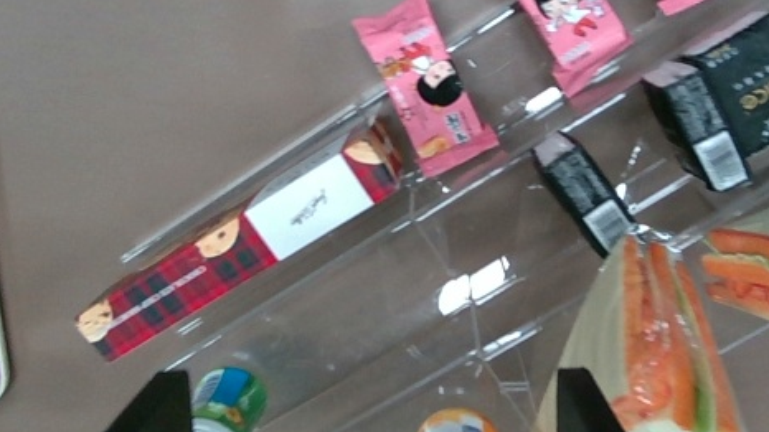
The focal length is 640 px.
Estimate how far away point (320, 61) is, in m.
0.499
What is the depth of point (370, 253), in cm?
52.2
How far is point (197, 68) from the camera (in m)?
0.503
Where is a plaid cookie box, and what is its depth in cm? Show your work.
Location: (355, 172)
Edge pixels: (223, 215), (258, 273)
Size in pixels = √((258 - 223)² + (273 - 215)²) = 68 px
Physical size ≈ 4.4 cm
Distance from the camera = focal length · physical size / size in pixels = 640 · 4.4 / 68 = 41.4 cm
